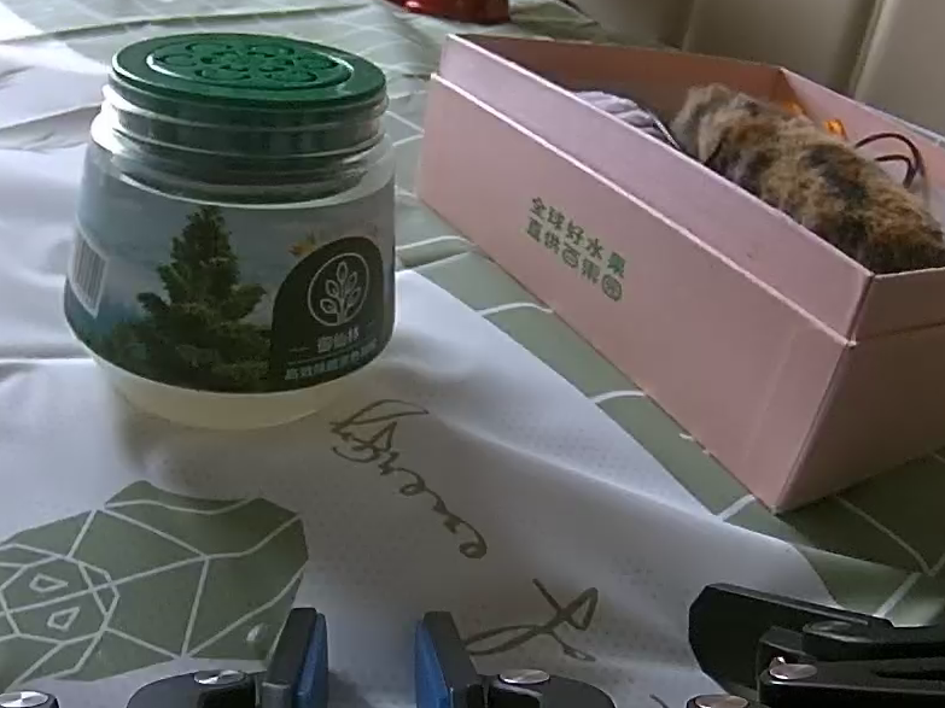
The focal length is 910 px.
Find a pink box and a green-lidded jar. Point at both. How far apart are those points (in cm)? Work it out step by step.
Pink box: pixel (816, 370), depth ≈ 19.4 cm
Green-lidded jar: pixel (232, 271), depth ≈ 18.9 cm
Difference in the image plane ≈ 13.5 cm
Depth difference = 19.4 - 18.9 = 0.5 cm
Straight-line distance = √(difference in the image plane² + depth difference²) = √(13.5² + 0.5²) = 13.5 cm
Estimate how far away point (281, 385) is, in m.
0.206
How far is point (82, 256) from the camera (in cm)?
20.3
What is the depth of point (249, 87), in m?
0.184
